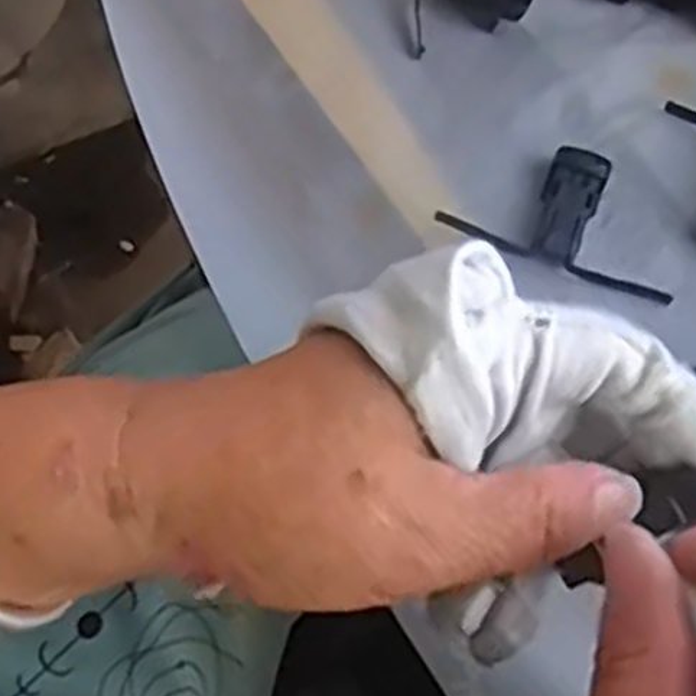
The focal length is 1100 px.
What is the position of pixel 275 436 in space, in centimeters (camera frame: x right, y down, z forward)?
(-1.5, 1.8, 23.5)

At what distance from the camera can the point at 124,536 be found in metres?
0.245

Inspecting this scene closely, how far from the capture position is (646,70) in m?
0.415

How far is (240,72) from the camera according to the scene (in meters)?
0.431

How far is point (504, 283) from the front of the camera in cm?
24.2

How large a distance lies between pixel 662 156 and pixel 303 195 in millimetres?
133

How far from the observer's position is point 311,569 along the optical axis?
23.6 cm

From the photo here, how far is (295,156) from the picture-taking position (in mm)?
417

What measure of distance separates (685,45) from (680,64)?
0.013 m

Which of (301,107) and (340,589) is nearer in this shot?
(340,589)

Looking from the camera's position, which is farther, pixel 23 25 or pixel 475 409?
pixel 23 25

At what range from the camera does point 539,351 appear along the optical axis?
0.246 m

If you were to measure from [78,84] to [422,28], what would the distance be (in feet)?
1.791

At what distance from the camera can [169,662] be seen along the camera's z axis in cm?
41.5

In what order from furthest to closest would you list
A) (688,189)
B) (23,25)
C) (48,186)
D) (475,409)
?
1. (48,186)
2. (23,25)
3. (688,189)
4. (475,409)

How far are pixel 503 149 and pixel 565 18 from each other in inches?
2.81

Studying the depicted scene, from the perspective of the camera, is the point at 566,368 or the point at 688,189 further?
the point at 688,189

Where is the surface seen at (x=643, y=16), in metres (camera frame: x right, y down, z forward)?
(0.119, -0.133, 0.432)

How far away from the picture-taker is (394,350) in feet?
0.764

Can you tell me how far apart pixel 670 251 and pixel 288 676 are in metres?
0.255

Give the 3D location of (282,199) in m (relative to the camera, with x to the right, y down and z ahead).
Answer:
(-0.025, -0.056, 0.414)

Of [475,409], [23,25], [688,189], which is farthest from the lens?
[23,25]

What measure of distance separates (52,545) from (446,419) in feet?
0.299
